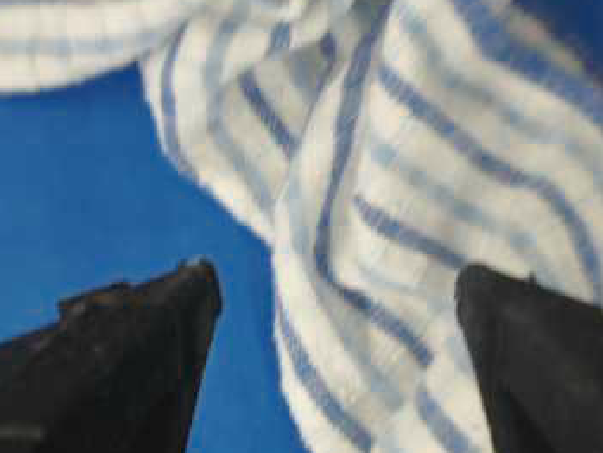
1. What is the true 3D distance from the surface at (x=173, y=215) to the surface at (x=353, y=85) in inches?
I get 2.3 inches.
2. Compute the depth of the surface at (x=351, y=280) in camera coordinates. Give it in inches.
It's roughly 11.0 inches from the lens.
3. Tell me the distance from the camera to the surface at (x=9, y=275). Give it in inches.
It's about 11.4 inches away.
